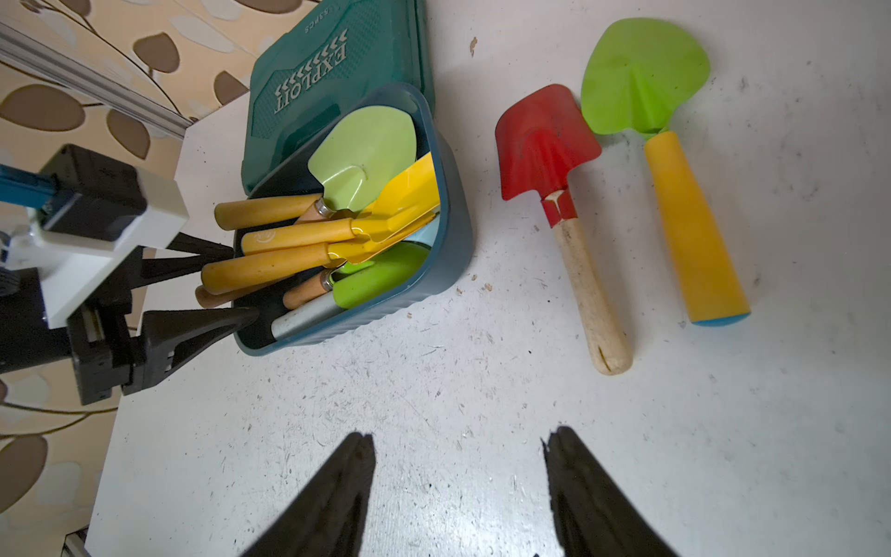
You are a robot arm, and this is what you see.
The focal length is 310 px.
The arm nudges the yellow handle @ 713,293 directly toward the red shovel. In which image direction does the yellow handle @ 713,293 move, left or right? Left.
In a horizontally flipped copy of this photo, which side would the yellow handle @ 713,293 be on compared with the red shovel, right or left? Left.
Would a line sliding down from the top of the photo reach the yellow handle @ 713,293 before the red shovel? No.
